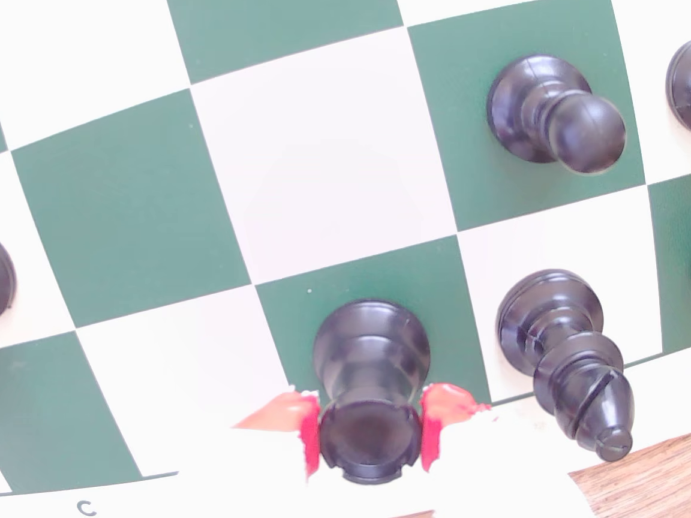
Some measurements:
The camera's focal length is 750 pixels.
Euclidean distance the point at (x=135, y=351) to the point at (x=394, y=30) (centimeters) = 7.5
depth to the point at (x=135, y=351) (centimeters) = 13.4
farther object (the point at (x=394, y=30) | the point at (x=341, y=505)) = point at (x=341, y=505)
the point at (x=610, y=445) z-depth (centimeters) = 9.3
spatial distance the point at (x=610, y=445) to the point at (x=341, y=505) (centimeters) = 7.1
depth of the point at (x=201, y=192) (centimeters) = 12.4
